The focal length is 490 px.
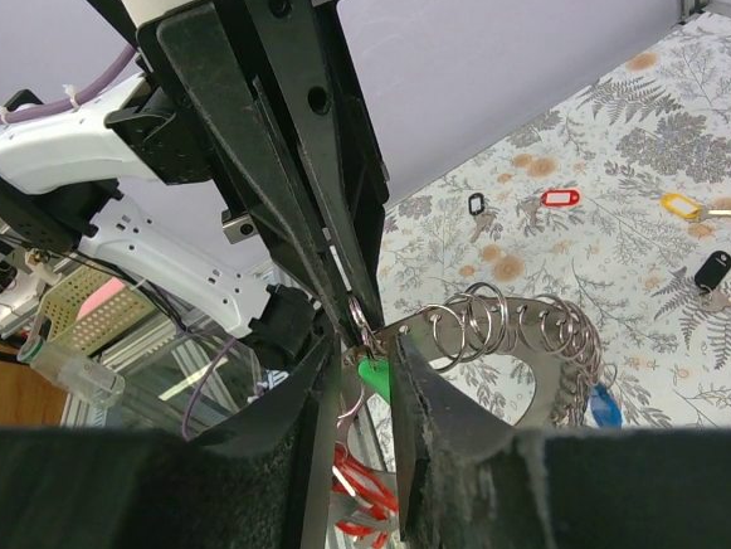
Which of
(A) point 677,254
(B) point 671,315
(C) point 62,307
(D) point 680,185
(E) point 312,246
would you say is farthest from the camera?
(C) point 62,307

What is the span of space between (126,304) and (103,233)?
542mm

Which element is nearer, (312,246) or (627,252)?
(312,246)

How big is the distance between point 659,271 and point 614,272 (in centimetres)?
4.4

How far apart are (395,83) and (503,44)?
0.180 m

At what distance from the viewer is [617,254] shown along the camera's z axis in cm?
55.7

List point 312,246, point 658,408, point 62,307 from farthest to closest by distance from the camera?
point 62,307, point 658,408, point 312,246

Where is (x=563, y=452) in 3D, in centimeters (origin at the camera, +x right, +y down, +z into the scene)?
(1.4, 1.2, 3.3)

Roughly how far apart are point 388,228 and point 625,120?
372mm

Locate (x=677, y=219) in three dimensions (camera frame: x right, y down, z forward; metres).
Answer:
(0.350, -0.062, 0.547)

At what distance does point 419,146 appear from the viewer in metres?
0.843

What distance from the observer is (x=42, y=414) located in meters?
2.113

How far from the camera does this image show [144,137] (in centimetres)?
30.7

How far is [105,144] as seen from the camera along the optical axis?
33.0 cm

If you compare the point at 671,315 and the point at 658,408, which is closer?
the point at 658,408

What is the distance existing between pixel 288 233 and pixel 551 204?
0.561 m

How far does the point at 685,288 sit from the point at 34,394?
2.487 meters

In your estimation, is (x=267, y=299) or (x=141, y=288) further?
(x=141, y=288)

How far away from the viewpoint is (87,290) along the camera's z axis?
1.179 metres

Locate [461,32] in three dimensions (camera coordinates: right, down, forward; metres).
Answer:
(0.144, -0.364, 0.739)

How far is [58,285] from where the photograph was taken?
3.854 ft

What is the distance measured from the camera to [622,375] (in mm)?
473

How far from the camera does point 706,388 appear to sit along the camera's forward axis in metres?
0.430
